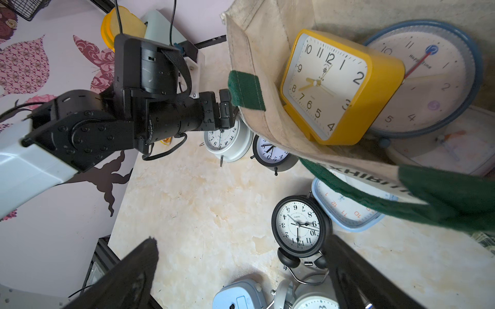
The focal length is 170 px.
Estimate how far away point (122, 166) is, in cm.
66.9
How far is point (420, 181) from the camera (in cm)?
8.2
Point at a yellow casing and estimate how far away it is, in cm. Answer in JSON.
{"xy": [384, 77], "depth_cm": 16.4}
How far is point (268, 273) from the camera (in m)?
0.314
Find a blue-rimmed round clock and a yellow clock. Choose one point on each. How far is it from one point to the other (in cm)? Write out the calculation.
Blue-rimmed round clock: at (439, 54), depth ≈ 19.3 cm
Yellow clock: at (341, 82), depth ≈ 19.4 cm
Gap in the image plane ≈ 11.3 cm
Depth gap = 19.4 - 19.3 = 0.1 cm
Total distance = sqrt(gap in the image plane^2 + depth gap^2) = sqrt(11.3^2 + 0.1^2) = 11.3 cm
